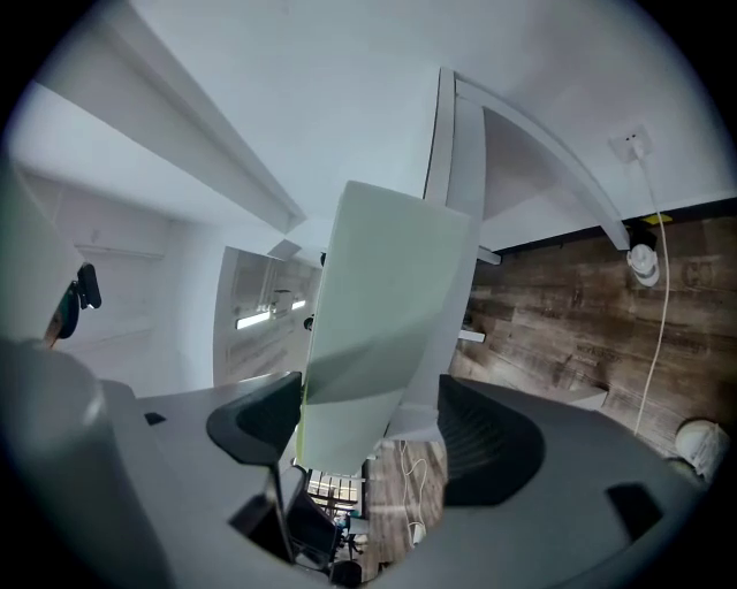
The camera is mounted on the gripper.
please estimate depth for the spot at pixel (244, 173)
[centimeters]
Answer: About 57.5 cm from the camera.
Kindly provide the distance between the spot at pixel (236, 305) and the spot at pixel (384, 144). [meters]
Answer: About 2.020 m.
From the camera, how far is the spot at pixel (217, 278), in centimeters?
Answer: Somewhere near 146.2 cm.
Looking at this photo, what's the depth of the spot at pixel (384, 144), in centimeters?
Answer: It's about 44.0 cm away.
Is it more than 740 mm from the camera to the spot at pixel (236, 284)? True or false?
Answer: true
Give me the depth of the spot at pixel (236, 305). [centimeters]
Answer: Roughly 165.6 cm.
